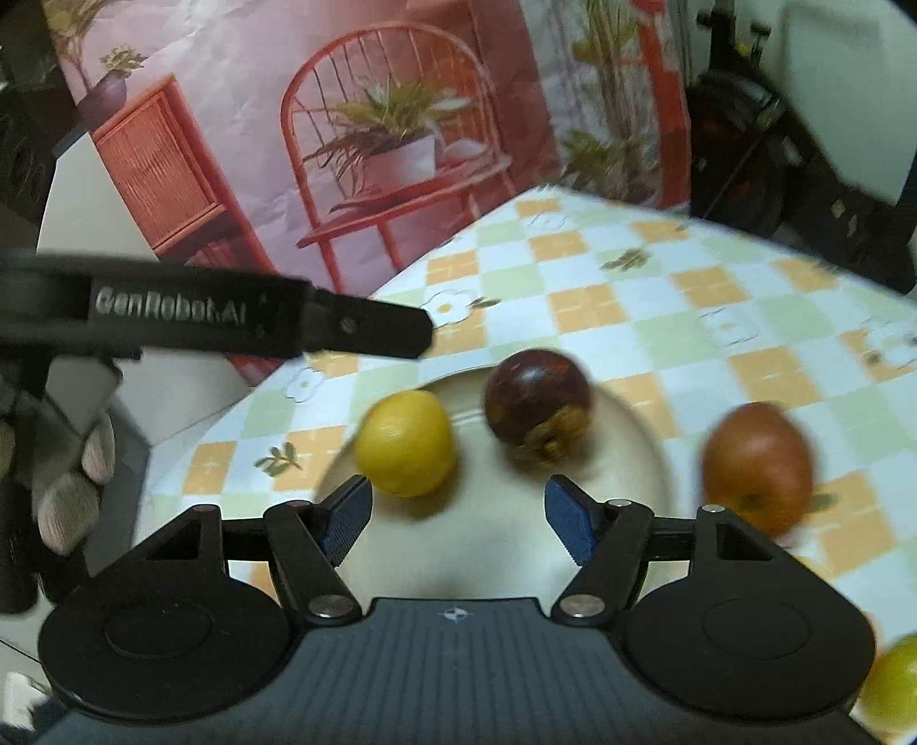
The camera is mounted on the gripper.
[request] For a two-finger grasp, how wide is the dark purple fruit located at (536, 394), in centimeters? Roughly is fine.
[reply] The dark purple fruit located at (536, 394): about 5 centimeters.
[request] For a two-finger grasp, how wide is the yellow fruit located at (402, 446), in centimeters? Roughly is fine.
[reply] The yellow fruit located at (402, 446): about 5 centimeters.
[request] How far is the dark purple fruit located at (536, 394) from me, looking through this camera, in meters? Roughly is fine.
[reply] Roughly 0.20 meters from the viewpoint.
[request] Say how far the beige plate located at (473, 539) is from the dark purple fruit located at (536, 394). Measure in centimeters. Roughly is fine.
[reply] About 8 centimeters.
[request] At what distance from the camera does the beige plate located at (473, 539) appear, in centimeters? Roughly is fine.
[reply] 21 centimeters from the camera.
